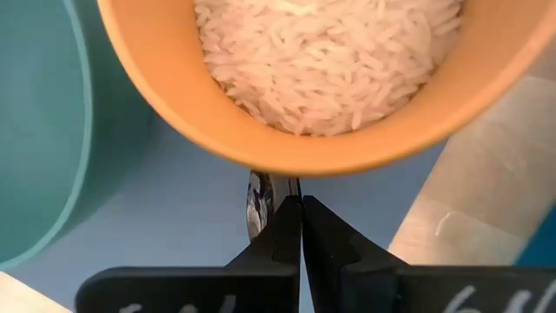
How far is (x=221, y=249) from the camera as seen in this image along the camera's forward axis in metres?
0.175

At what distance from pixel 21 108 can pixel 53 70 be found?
3.8cm

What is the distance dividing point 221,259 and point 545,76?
0.631ft

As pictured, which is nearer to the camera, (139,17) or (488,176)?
(139,17)

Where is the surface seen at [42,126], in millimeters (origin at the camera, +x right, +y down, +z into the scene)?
(-158, -21, 189)

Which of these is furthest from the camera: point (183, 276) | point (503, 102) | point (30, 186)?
point (30, 186)

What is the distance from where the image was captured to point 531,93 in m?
0.130

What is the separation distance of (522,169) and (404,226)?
0.061 m

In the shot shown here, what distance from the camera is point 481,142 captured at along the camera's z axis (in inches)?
5.39

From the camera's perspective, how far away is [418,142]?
0.054 m

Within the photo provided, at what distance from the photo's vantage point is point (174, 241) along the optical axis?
18.1 cm

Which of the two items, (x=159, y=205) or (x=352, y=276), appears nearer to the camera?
(x=352, y=276)

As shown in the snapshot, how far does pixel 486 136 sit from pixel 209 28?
0.136 metres

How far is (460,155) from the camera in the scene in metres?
0.140

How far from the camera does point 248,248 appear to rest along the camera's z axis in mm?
66

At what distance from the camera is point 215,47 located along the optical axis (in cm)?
9.3

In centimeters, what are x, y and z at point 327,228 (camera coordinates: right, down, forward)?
(1.4, 1.9, 7.7)
